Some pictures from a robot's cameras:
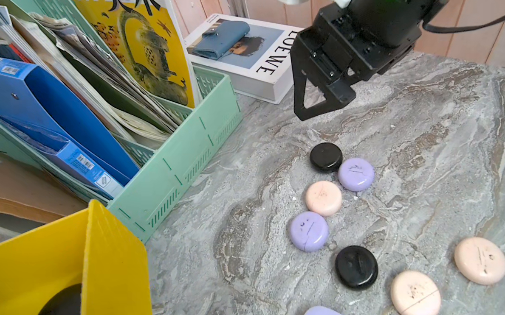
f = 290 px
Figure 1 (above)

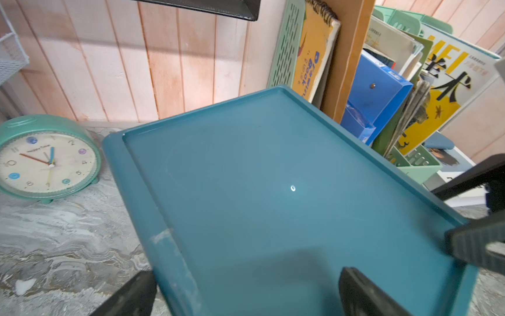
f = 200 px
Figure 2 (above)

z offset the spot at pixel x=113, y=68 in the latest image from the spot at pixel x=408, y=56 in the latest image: 104 millimetres
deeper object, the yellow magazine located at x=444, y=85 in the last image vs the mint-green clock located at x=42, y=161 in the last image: the yellow magazine
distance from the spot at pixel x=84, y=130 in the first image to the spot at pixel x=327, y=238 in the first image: 309 millimetres
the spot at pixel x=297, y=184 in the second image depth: 137 millimetres
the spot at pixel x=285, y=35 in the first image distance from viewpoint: 582 millimetres
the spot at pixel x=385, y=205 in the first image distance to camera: 366 millimetres
